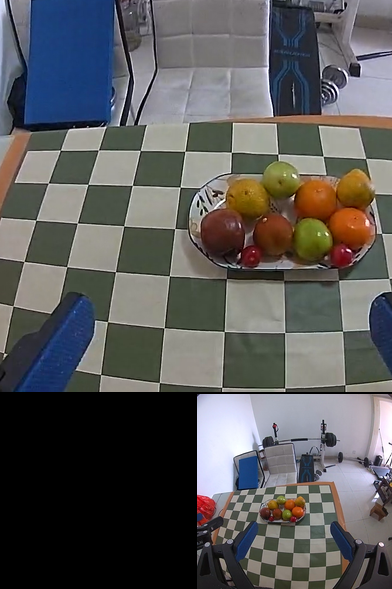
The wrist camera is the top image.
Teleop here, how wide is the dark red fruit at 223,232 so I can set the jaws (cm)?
5.8 centimeters, roughly.
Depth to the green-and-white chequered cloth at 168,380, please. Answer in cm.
Roughly 41.3 centimeters from the viewpoint.
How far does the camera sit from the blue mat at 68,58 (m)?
Roughly 1.000 meters.
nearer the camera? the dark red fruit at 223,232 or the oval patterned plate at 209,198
The dark red fruit is closest.
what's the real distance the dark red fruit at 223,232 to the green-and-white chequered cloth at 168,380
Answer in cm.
The distance is about 20.9 centimeters.
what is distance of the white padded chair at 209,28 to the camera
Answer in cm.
The camera is 113.4 centimeters from the white padded chair at 209,28.
